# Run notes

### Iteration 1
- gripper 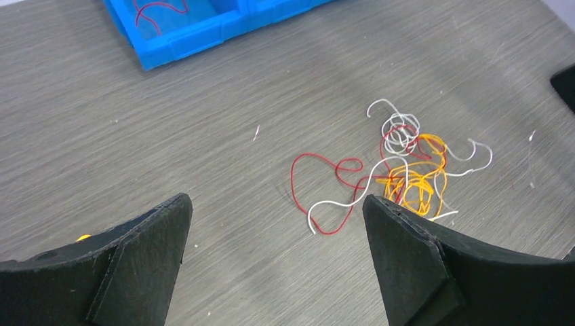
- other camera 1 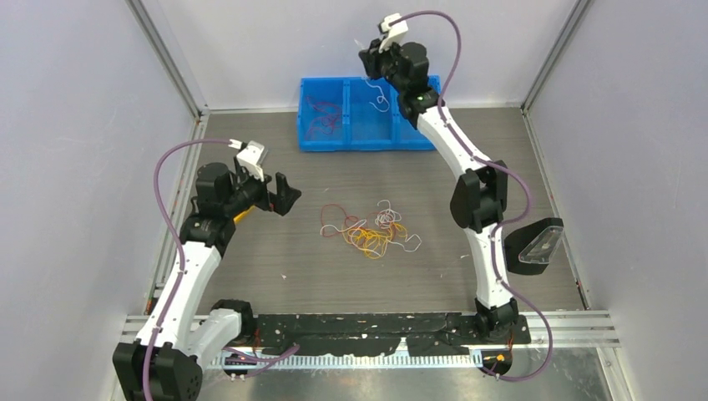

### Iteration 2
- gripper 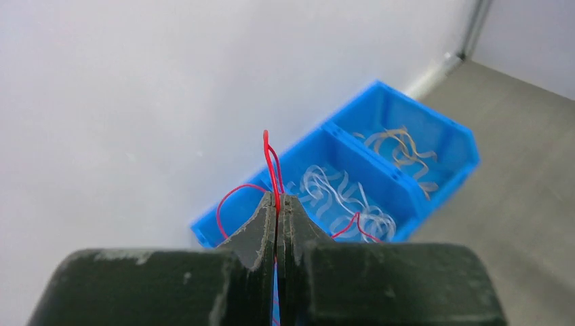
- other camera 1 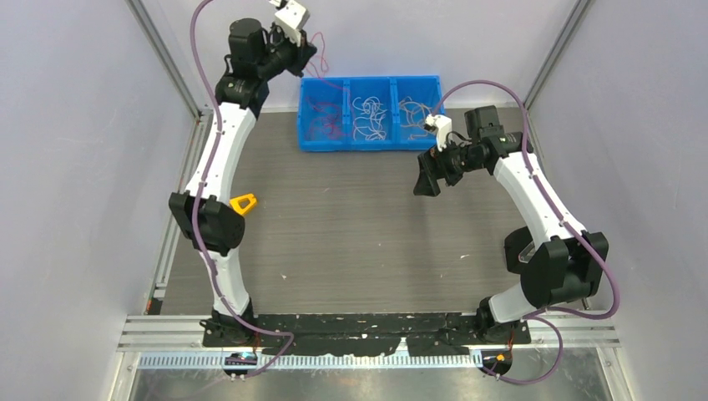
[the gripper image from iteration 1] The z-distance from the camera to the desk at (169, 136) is 37.2 centimeters.
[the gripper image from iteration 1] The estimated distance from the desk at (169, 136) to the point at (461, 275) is 36.3 centimeters.
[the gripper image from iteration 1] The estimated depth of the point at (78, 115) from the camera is 36.2 centimeters.
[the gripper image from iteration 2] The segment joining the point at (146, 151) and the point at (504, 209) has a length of 58.7 centimeters.
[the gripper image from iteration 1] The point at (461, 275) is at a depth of 7.0 centimeters.
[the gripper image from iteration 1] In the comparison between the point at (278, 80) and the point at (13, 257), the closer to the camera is the point at (13, 257).
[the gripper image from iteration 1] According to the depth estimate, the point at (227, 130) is 38.8 centimeters from the camera.
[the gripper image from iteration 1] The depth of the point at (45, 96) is 36.2 centimeters.
